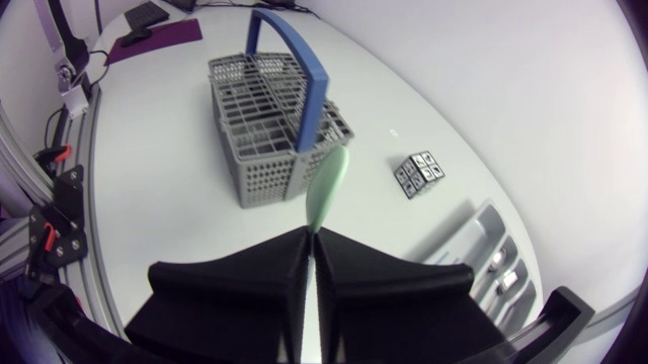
**is the camera less than 48 centimetres away from the spot at pixel column 309, row 8
True or false?**
False.

**is the camera less than 10 centimetres away from the spot at pixel column 337, row 243
True or false?**
True.

**is the camera less than 30 centimetres away from the spot at pixel column 276, row 55
True or false?**
False.

**is the camera less than 20 centimetres away from the spot at pixel column 366, row 205
True or false?**
False.

**is the camera less than 40 centimetres away from the spot at pixel column 377, row 110
True or false?**
False.

**is the camera less than 82 centimetres away from the spot at pixel column 197, row 175
True or false?**
True.

